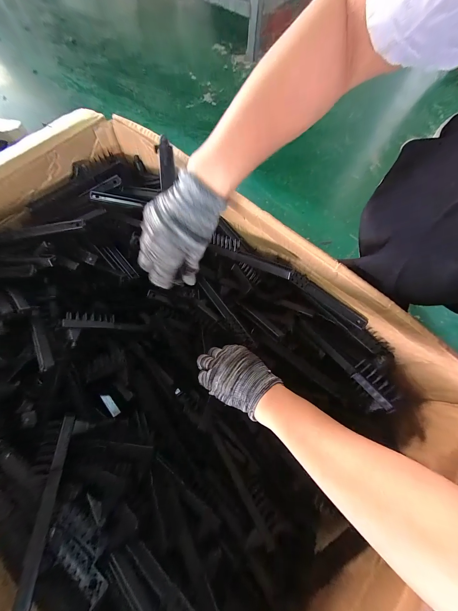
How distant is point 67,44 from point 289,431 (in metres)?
1.630

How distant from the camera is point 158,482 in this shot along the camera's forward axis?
30.0 cm

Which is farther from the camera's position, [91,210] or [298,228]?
[298,228]

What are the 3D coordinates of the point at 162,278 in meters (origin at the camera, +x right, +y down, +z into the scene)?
(-0.078, -0.031, 0.259)

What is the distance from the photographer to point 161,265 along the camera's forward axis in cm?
24.8

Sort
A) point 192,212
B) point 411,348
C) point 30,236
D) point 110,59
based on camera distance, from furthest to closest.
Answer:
point 110,59
point 30,236
point 411,348
point 192,212

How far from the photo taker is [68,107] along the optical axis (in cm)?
83.2

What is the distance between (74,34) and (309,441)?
1780mm

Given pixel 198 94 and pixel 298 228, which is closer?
pixel 298 228

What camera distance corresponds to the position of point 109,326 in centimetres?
36.1

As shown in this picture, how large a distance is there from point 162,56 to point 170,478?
1.355 meters

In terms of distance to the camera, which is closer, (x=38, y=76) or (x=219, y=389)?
(x=219, y=389)

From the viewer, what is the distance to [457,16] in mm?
155

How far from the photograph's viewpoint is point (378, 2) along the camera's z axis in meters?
0.170

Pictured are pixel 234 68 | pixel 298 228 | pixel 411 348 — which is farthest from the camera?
pixel 234 68

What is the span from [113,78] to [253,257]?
957 mm

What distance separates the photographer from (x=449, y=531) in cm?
13.8

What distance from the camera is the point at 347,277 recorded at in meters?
0.296

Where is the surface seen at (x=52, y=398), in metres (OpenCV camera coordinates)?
(-0.252, 0.132, 0.318)

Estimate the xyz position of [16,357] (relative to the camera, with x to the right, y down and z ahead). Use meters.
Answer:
(-0.295, 0.072, 0.309)

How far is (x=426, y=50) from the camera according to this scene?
0.596 feet

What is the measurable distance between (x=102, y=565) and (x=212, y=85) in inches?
50.40

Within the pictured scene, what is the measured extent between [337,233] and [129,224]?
564 millimetres
